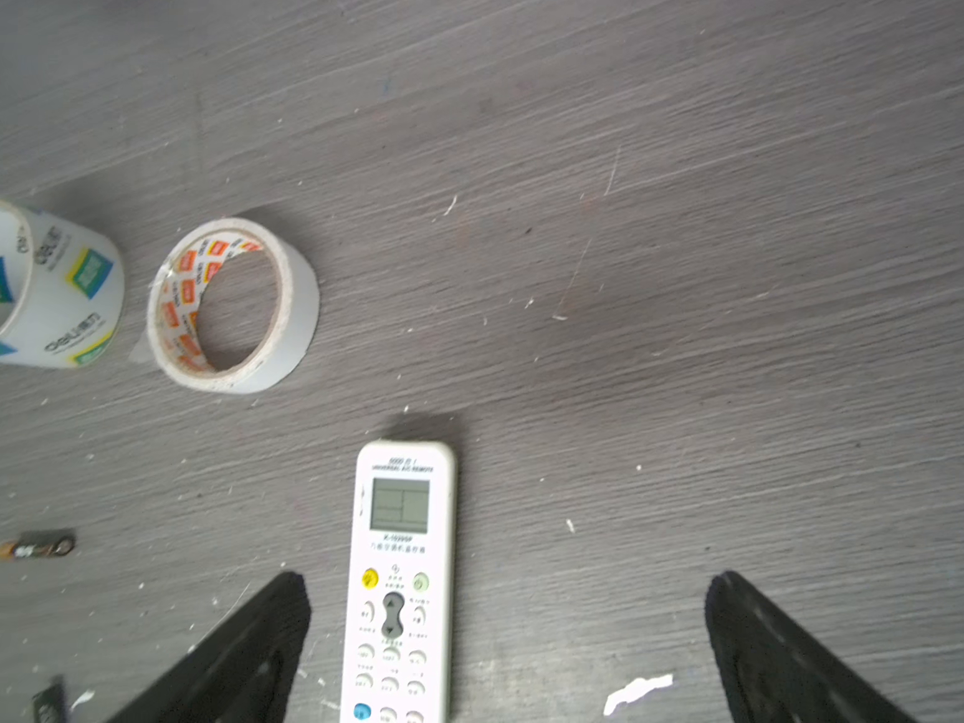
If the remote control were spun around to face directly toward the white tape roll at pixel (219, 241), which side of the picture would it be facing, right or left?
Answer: left
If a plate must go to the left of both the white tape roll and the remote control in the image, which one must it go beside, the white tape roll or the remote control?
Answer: the white tape roll
